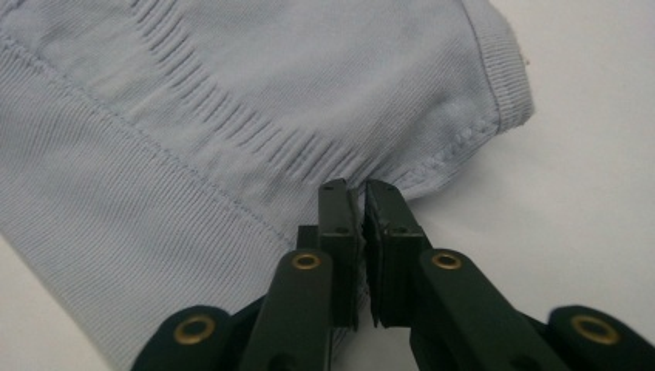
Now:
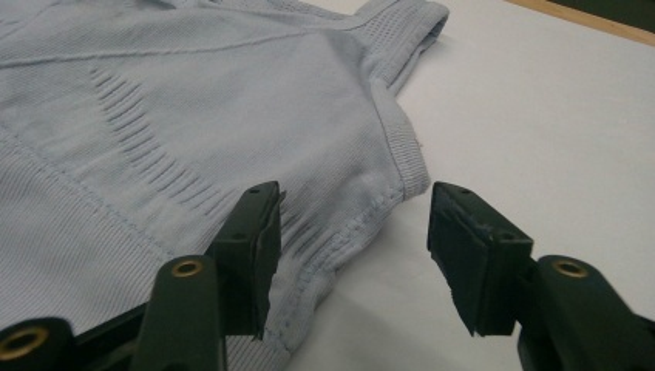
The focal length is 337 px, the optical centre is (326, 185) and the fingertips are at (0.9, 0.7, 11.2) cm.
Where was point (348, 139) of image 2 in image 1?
[430, 59]
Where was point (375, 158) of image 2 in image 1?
[464, 82]
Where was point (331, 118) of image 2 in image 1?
[406, 27]
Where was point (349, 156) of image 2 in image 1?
[432, 82]
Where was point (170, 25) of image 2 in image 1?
out of view
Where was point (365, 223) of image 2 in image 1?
[445, 161]
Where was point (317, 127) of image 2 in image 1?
[389, 41]
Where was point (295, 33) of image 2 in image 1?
out of view
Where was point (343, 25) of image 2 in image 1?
out of view
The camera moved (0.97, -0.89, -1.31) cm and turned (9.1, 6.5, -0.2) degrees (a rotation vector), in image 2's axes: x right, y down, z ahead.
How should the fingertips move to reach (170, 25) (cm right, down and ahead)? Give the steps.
Same point in image 1: out of view, so can't triangulate
Depth by eye ≈ 22.4 cm
Right of the camera = (x - centre x) × depth / focal length = (170 - 326) × 22.4 / 337 = -10.4 cm
Down from the camera = (y - centre y) × depth / focal length = (25 - 185) × 22.4 / 337 = -10.6 cm
Offset = (right, down, depth) - fingertips = (-10.4, -10.6, 22.4) - (0.9, 0.7, 11.2) = (-11.3, -11.3, 11.2) cm
Would the fingertips close on that exact spot? no
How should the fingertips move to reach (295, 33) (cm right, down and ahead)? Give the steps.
Same point in image 1: out of view, so can't triangulate
Depth by eye ≈ 22.5 cm
Right of the camera = (x - centre x) × depth / focal length = (295 - 326) × 22.5 / 337 = -2.1 cm
Down from the camera = (y - centre y) × depth / focal length = (33 - 185) × 22.5 / 337 = -10.1 cm
Offset = (right, down, depth) - fingertips = (-2.1, -10.1, 22.5) - (0.9, 0.7, 11.2) = (-3.0, -10.8, 11.3) cm
Would the fingertips close on that exact spot? no
